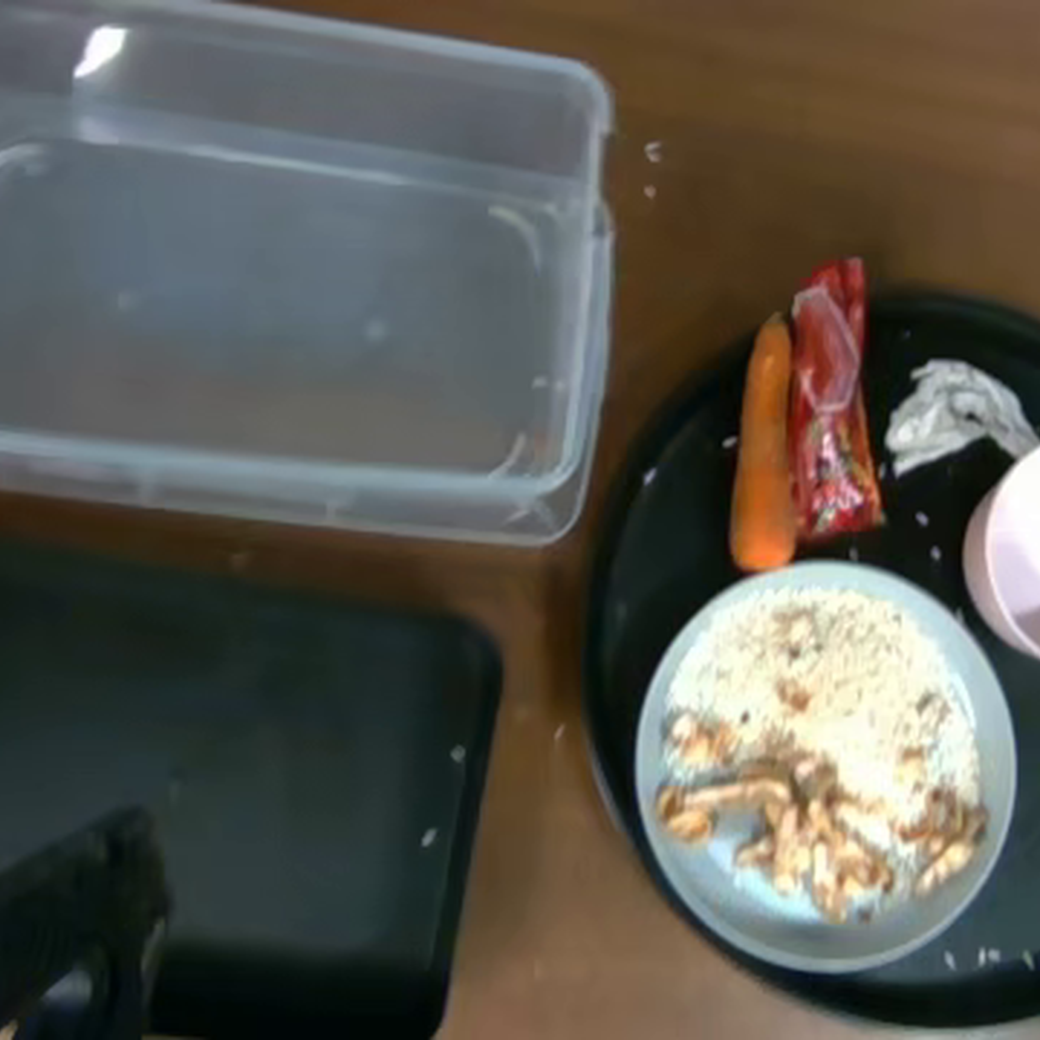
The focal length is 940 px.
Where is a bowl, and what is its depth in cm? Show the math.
Location: (772, 925)
Opposite edges: (826, 561), (826, 972)
Apparent size = 972 - 561 = 411 px
True size ≈ 18.9 cm
Depth = focal length × true size / apparent size = 940 × 18.9 / 411 = 43.2 cm
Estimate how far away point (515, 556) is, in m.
0.456
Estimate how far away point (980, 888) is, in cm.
44.4
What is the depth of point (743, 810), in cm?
44.1
